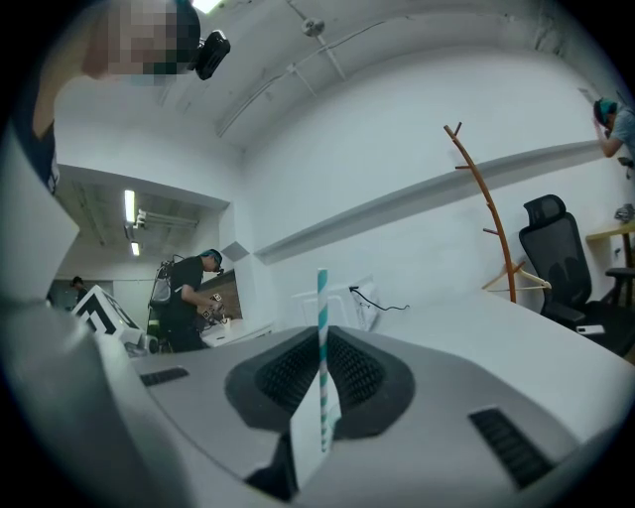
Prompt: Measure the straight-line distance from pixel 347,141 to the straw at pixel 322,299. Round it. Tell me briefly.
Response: The actual distance between pixel 347,141 and the straw at pixel 322,299 is close to 140 centimetres.

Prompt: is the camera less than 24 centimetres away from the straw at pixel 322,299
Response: yes

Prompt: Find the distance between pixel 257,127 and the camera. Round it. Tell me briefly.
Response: The z-distance from the camera to pixel 257,127 is 164 centimetres.

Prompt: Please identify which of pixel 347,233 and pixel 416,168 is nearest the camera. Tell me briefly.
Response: Of pixel 347,233 and pixel 416,168, the camera is closer to pixel 416,168.

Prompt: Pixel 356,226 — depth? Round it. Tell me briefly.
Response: The depth of pixel 356,226 is 118 centimetres.

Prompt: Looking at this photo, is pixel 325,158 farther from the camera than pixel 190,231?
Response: no

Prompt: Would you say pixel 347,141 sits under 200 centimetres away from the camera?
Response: yes

